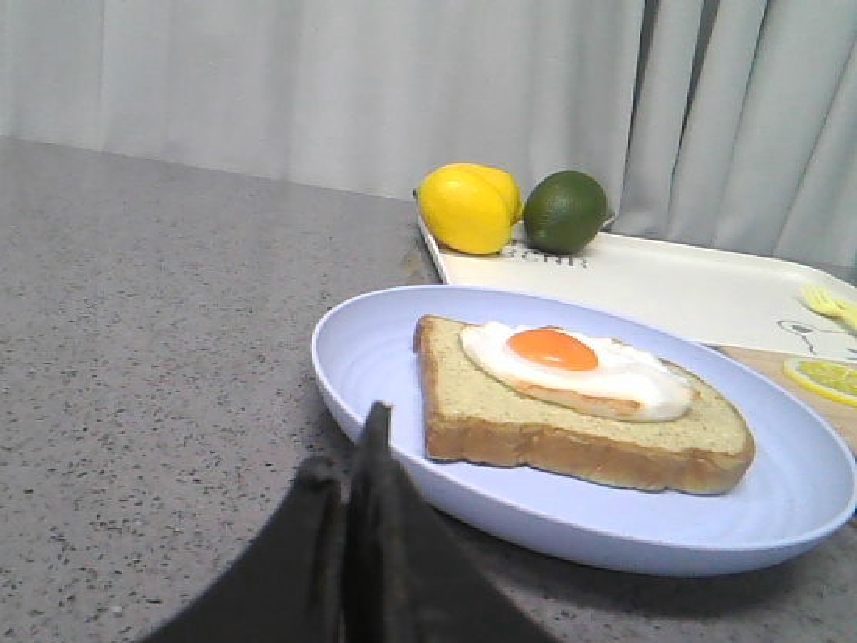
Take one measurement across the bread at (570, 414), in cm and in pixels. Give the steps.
Actual size ≈ 13.8 cm
Edges: (420, 384), (754, 451)
Apparent size = sqrt((754 - 420)^2 + (451 - 384)^2) = 341 px
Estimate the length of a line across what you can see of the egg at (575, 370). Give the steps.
Actual size ≈ 10.0 cm
Edges: (463, 348), (692, 394)
Apparent size = sqrt((692 - 463)^2 + (394 - 348)^2) = 234 px
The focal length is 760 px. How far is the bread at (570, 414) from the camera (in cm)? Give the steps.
Distance from the camera = focal length * actual size / apparent size = 760 * 13.8 / 341 = 30.8 cm
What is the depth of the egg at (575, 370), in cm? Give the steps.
Distance from the camera = focal length * actual size / apparent size = 760 * 10.0 / 234 = 32.5 cm
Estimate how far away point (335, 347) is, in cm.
34.9
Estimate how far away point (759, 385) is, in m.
0.37
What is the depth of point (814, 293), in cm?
62.4
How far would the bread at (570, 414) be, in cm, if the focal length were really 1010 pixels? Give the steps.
Distance from the camera = focal length * actual size / apparent size = 1010 * 13.8 / 341 = 40.9 cm
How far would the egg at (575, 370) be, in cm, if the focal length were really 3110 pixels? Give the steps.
Distance from the camera = focal length * actual size / apparent size = 3110 * 10.0 / 234 = 132.9 cm
